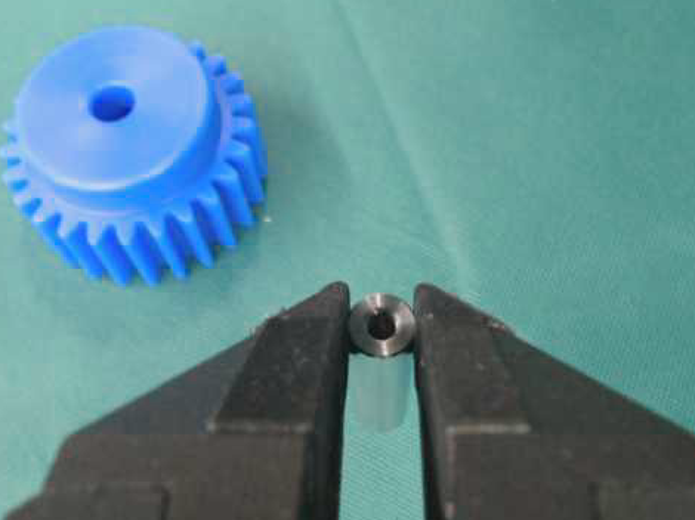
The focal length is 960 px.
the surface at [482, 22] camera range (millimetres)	350
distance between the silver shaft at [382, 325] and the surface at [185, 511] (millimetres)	68
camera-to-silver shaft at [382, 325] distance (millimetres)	146
